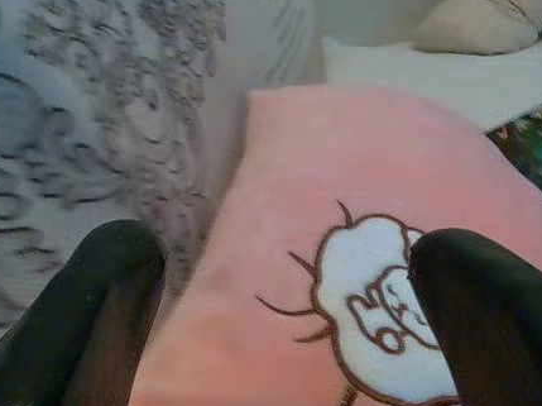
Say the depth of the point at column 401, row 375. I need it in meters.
around 0.17 m
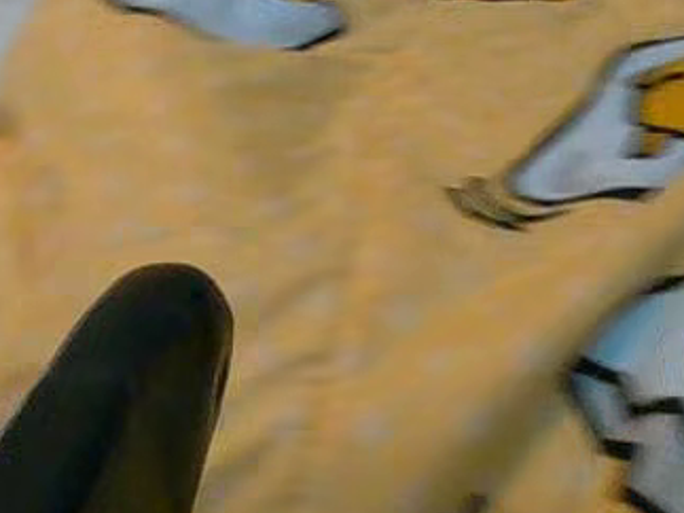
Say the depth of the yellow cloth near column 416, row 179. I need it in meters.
around 0.33 m
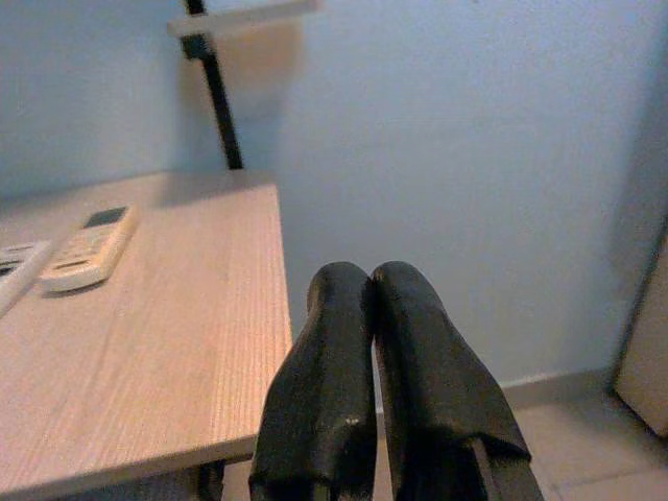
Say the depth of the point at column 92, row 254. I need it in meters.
around 0.38 m
